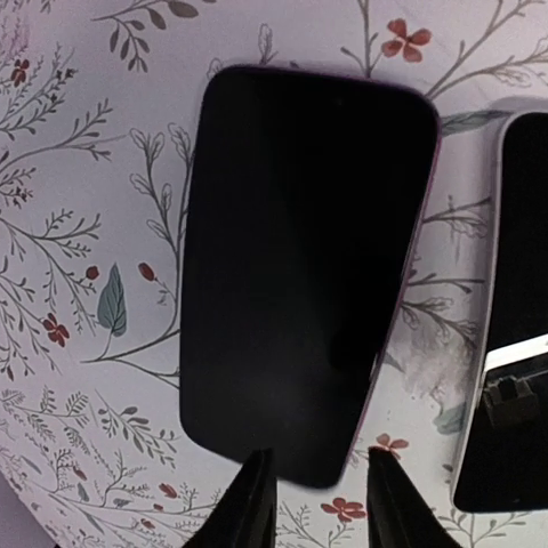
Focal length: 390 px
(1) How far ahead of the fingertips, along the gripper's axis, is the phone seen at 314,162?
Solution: 44 millimeters.
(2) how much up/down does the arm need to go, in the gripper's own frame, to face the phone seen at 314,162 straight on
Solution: Up 69 millimeters.
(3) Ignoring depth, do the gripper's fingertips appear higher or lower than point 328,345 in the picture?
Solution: Lower.
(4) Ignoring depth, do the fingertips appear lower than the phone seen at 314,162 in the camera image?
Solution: Yes.
